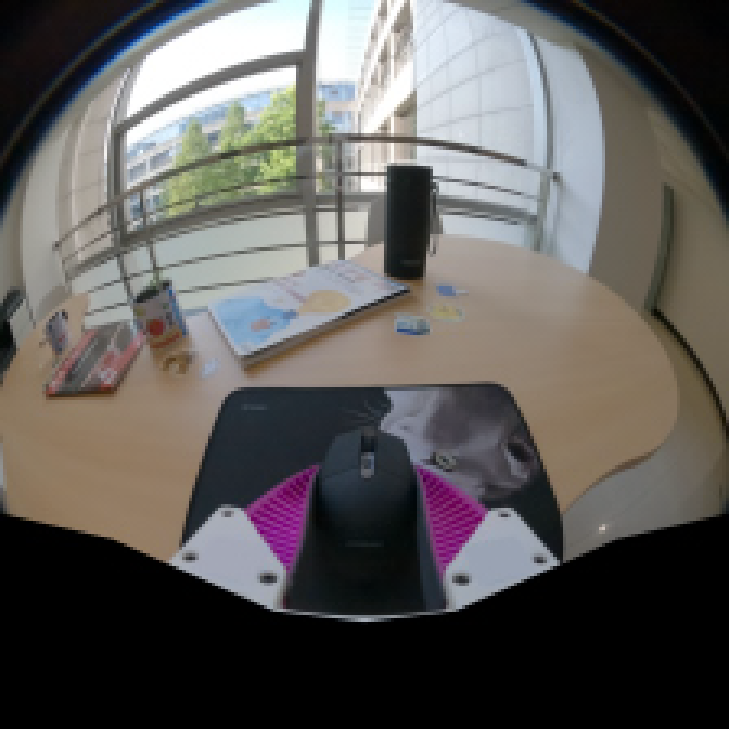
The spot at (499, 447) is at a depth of 0.23 m.
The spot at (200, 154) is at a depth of 1.09 m.
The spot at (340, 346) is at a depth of 0.34 m.
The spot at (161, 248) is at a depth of 1.41 m.
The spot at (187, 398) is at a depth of 0.27 m.
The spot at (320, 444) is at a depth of 0.23 m.
